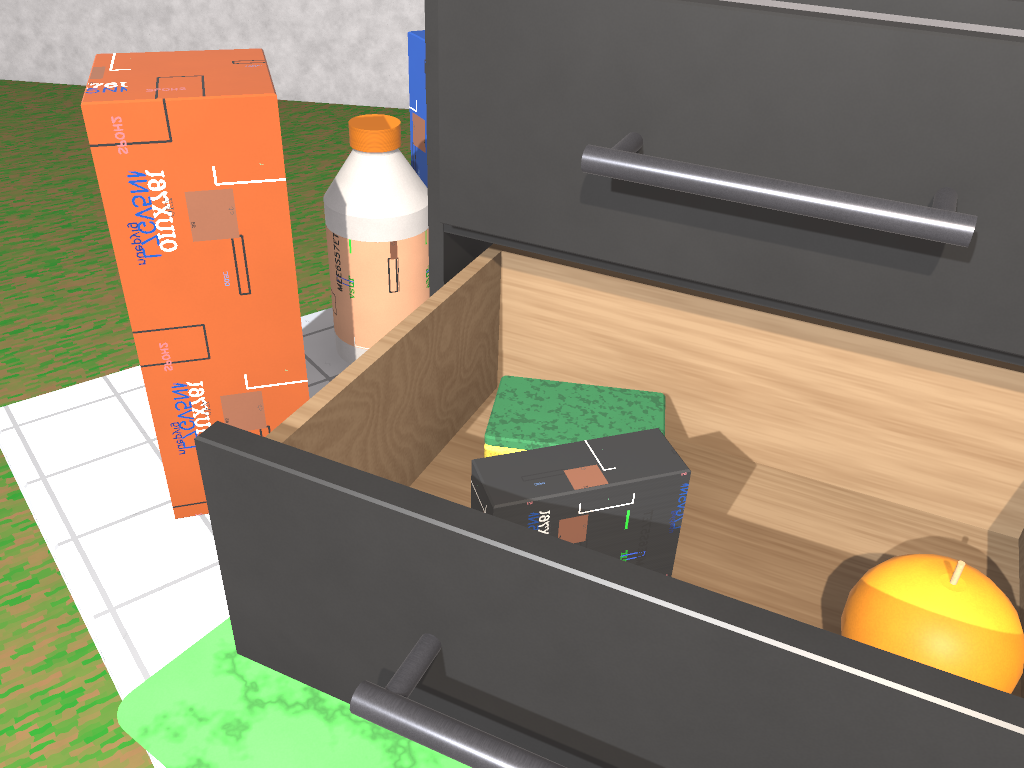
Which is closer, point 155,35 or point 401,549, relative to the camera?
point 401,549

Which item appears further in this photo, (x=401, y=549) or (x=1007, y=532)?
(x=1007, y=532)

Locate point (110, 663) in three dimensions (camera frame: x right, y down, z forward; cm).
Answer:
(-17.1, 11.9, 38.3)

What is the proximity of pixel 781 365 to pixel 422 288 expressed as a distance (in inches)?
8.86

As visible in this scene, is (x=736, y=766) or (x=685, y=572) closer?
(x=736, y=766)

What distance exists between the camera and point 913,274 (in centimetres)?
35.4

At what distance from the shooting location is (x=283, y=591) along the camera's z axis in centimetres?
33.4

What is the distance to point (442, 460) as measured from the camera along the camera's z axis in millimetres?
482

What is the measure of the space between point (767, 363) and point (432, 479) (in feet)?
0.60

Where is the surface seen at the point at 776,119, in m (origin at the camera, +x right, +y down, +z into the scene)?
(0.102, -0.102, 0.347)

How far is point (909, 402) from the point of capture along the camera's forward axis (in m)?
0.44

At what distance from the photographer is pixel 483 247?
50.5 centimetres

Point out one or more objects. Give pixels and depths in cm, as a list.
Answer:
- box (200, 243): 38.1 cm

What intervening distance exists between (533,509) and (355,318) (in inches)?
10.29

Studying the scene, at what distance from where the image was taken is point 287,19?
3304 millimetres

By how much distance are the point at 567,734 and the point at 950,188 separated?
24.1 cm

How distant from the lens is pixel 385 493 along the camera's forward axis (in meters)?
0.29

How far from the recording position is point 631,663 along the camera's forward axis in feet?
0.89
